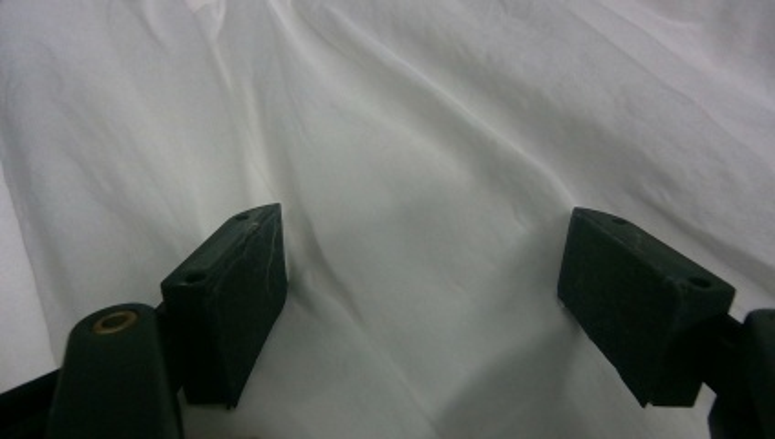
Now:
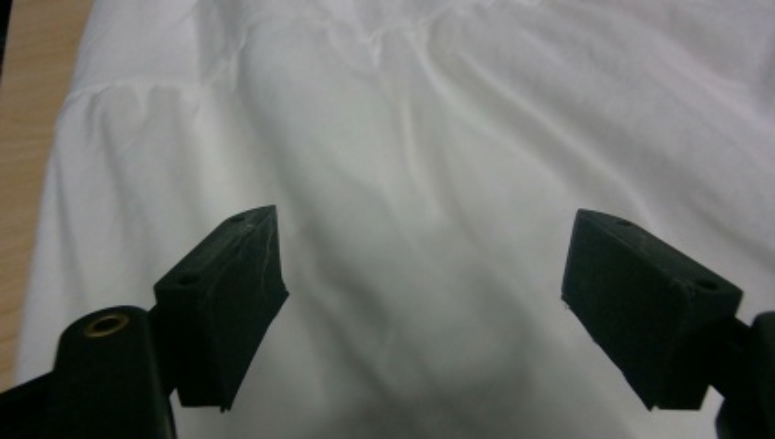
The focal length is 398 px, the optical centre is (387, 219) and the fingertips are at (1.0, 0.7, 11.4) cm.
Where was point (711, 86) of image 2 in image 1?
[657, 30]
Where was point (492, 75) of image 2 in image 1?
[372, 33]
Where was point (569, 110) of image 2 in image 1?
[472, 72]
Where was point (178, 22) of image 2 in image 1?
out of view
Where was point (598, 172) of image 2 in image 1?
[511, 155]
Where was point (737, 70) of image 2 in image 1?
[690, 6]
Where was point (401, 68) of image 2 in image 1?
[242, 35]
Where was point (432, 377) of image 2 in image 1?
out of view
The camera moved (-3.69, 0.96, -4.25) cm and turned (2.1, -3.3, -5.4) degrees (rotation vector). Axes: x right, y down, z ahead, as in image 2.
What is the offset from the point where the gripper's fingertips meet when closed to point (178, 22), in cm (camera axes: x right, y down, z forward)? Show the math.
In image 1: out of view, so can't triangulate
Estimated depth ≈ 22.6 cm
Right of the camera ≈ -12.0 cm
Down from the camera ≈ -11.3 cm
From the fingertips = (right, down, depth) − fingertips = (-12.0, -11.3, 22.6) − (1.0, 0.7, 11.4) = (-13.0, -12.0, 11.2) cm
Between the fingers? no
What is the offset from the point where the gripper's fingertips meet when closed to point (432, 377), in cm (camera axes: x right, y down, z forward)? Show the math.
In image 1: out of view, so can't triangulate
Estimated depth ≈ 12.4 cm
Right of the camera = (x − centre x) × depth ÷ focal length = (432 − 387) × 12.4 ÷ 398 = 1.4 cm
Down from the camera = (y − centre y) × depth ÷ focal length = (377 − 219) × 12.4 ÷ 398 = 4.9 cm
From the fingertips = (right, down, depth) − fingertips = (1.4, 4.9, 12.4) − (1.0, 0.7, 11.4) = (0.4, 4.2, 1.0) cm
Between the fingers? no
